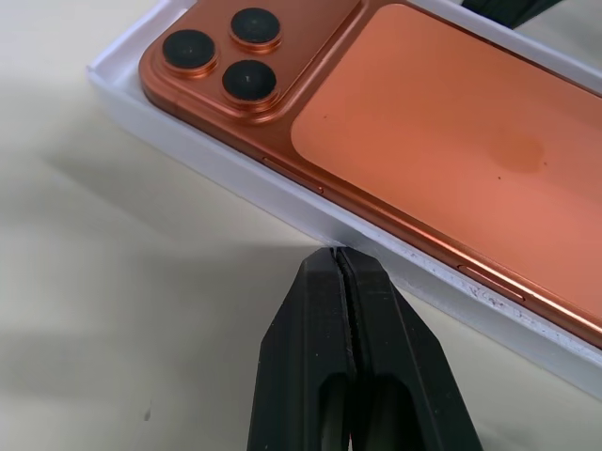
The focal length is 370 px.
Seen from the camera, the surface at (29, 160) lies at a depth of 0.102 m.
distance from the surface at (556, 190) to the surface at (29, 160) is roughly 0.142 m
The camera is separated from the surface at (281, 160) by 0.087 m.
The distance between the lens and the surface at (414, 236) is 0.085 m.
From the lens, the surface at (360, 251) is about 0.094 m away.
